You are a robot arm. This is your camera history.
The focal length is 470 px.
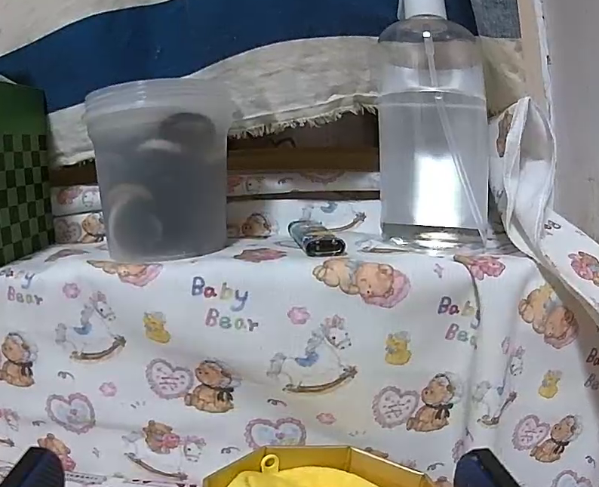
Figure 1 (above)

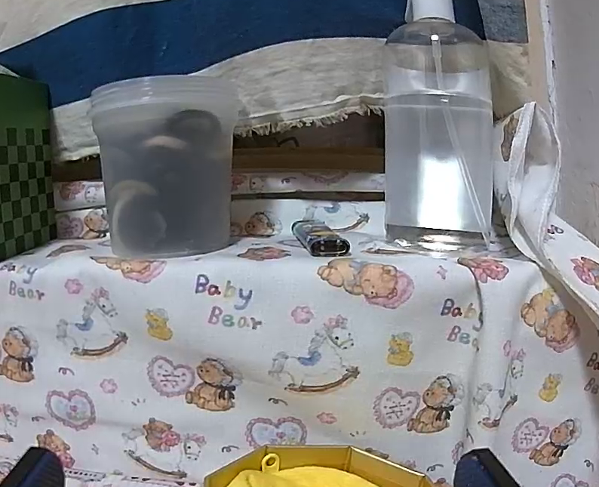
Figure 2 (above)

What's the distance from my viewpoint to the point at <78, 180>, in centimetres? 34.6 centimeters
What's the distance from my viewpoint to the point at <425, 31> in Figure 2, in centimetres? 25.5 centimeters
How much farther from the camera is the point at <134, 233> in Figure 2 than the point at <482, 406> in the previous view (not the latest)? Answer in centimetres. 3.5 centimeters
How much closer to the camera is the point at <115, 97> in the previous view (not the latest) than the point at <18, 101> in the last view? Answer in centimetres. 4.2 centimeters
